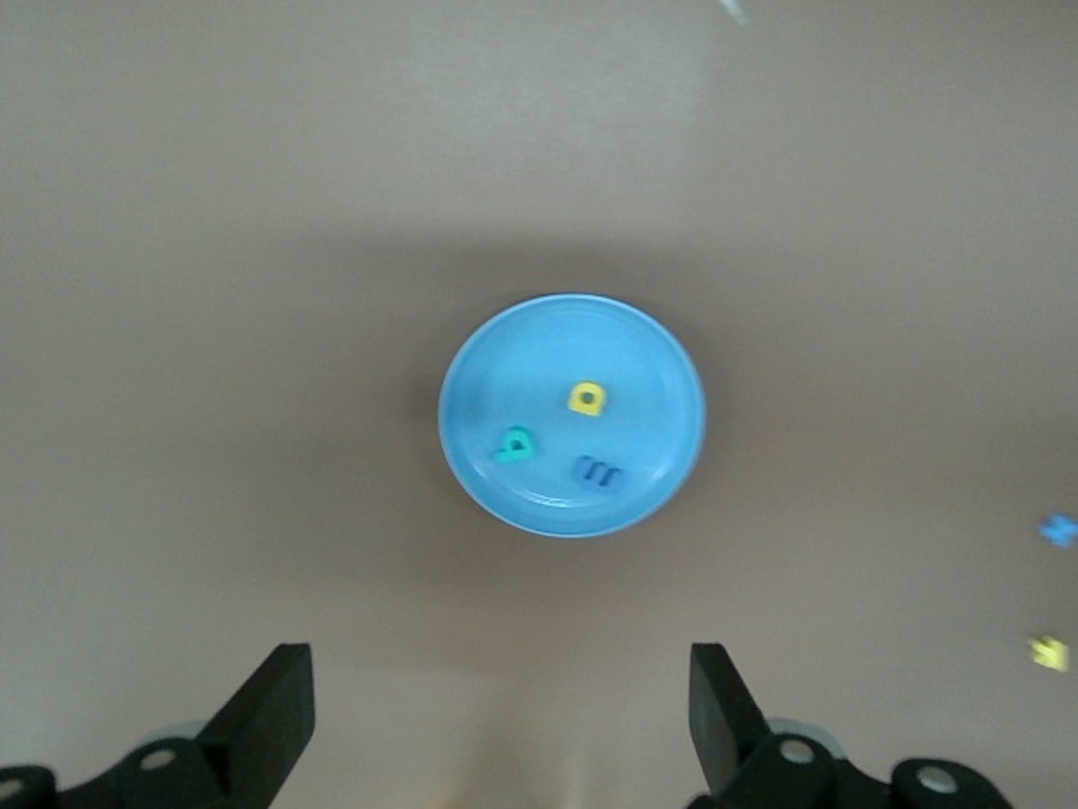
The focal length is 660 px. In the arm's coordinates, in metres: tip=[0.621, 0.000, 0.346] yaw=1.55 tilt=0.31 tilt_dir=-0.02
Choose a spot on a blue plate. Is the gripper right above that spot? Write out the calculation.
Blue plate: pixel (570, 408)
Spot straight below the gripper: (527, 317)
Error right in the picture ≈ 0.031 m
Error up in the picture ≈ -0.074 m
Picture right, in the arm's axes = (cos(yaw), sin(yaw)) = (cos(1.55), sin(1.55)) = (0.021, 1.000)
Picture up, in the arm's axes = (-sin(yaw), cos(yaw)) = (-1.000, 0.021)
Move = error right × picture right + error up × picture up = 0.031 × (0.021, 1.000) + (-0.074) × (-1.000, 0.021) = (0.075, 0.029) m
Goal = tip + move = (0.621, 0.000) + (0.075, 0.029) = (0.696, 0.029) m
Length of the move = √(0.075² + 0.029²) = 0.080 m
Lined up (within 0.02 m)? 0.080 ≥ 0.02, so no
